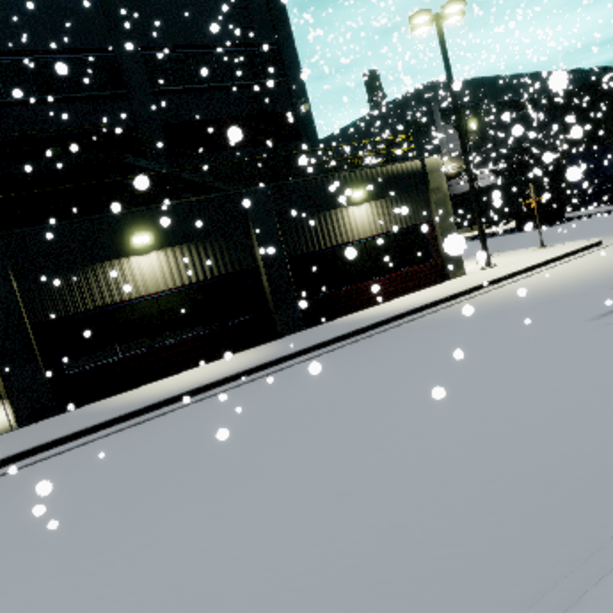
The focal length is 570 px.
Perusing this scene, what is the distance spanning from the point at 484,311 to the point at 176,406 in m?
8.58

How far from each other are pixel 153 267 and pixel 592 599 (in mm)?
15313

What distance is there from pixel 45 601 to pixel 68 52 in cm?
2330

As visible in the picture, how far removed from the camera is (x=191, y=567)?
19.4 feet

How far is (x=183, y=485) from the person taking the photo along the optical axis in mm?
8347

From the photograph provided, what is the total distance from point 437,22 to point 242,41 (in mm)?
10015

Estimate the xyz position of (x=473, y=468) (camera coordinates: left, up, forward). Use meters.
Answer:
(-1.95, -1.89, 6.46)

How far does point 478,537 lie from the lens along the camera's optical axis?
5057 millimetres

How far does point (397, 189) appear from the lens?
21.9m

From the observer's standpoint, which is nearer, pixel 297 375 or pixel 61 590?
pixel 61 590

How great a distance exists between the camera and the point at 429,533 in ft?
17.5

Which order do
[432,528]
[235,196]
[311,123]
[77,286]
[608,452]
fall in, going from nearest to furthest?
[432,528] < [608,452] < [77,286] < [235,196] < [311,123]

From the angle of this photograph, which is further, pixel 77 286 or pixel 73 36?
pixel 73 36

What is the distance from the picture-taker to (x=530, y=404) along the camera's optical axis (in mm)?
7967

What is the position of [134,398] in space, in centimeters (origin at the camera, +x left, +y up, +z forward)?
(441, -240, 1472)

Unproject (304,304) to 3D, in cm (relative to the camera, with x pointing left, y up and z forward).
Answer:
(1, 2, 1099)

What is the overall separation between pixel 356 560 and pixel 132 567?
2.66 metres

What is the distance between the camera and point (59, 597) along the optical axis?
6032mm

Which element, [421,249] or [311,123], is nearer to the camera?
[421,249]

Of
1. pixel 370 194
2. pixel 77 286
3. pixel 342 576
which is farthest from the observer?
pixel 370 194

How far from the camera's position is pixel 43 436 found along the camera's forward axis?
42.9ft

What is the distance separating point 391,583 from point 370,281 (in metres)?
16.8

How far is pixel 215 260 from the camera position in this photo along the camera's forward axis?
18.1 metres
